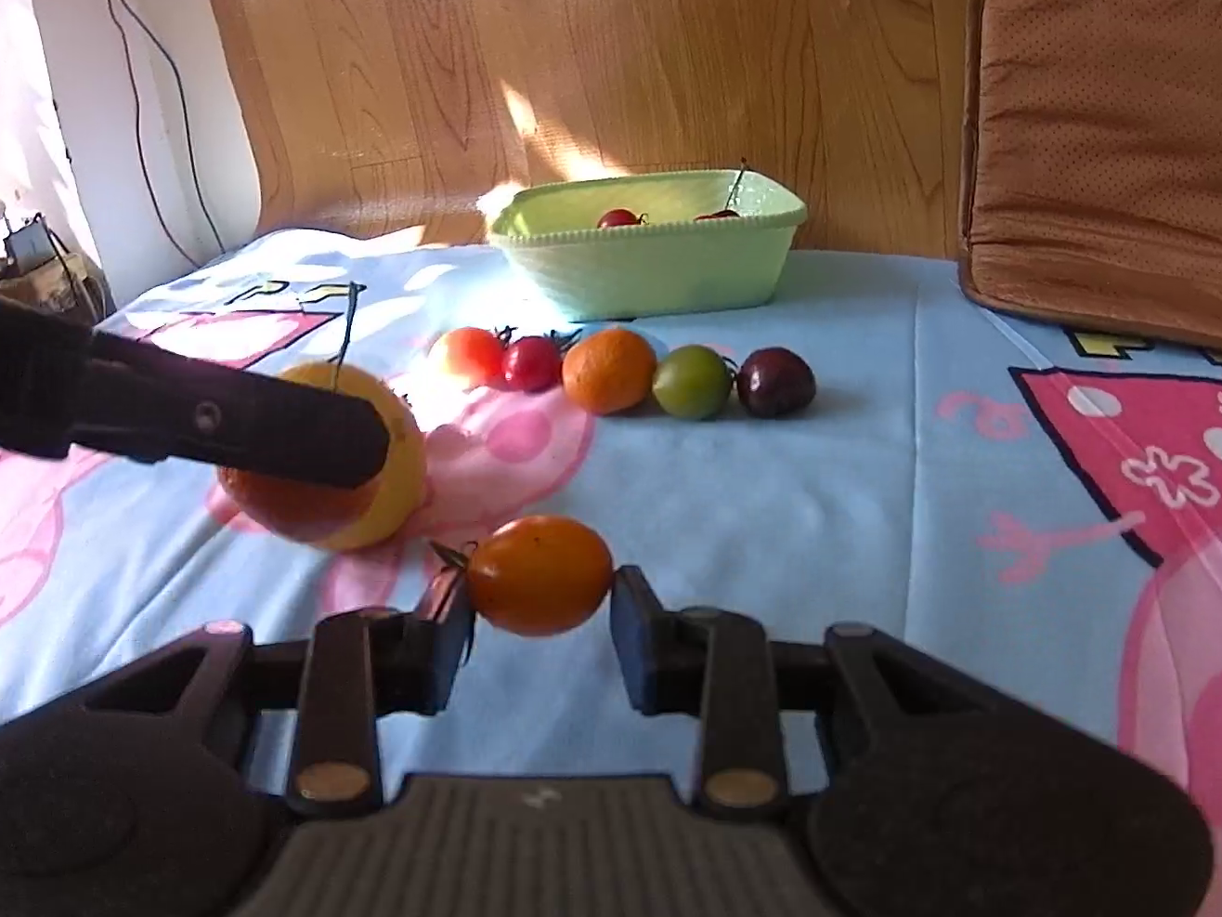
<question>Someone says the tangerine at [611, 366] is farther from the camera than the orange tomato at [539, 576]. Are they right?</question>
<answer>Yes</answer>
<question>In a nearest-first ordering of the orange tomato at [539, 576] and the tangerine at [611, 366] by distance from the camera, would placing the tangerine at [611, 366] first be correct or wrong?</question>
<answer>Wrong</answer>
